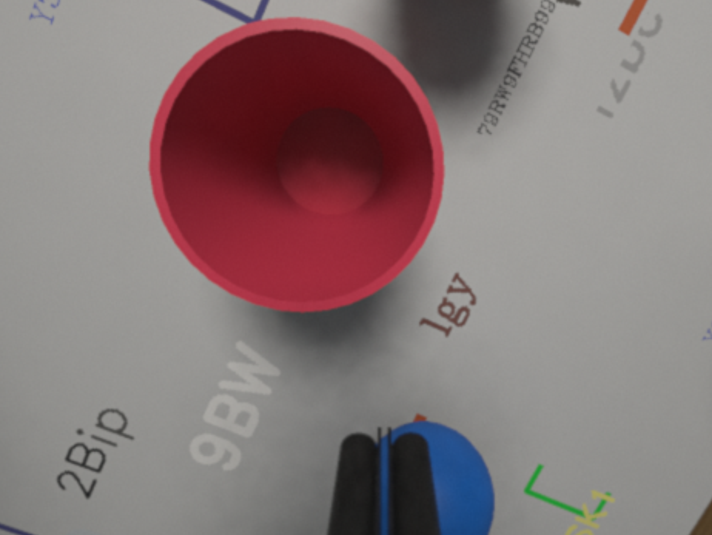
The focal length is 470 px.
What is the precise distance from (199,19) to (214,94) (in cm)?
9.8

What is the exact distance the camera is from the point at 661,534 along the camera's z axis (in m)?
0.28

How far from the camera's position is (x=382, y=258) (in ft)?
0.49

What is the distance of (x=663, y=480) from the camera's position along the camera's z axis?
26.8cm

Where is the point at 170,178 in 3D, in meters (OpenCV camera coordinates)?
(-0.052, -0.026, 0.137)

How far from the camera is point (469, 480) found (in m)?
0.21

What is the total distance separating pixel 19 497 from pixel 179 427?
9.5cm

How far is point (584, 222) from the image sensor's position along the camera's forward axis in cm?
23.1

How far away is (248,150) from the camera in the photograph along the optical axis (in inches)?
7.51

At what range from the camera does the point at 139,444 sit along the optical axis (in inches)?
10.67

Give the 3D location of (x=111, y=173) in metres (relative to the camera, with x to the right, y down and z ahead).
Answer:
(-0.116, -0.047, 0.234)

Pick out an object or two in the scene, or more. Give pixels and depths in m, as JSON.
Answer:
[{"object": "cup", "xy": [296, 164], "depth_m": 0.225}, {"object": "ball", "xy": [453, 492], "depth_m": 0.206}]

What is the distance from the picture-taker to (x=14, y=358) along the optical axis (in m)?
0.26
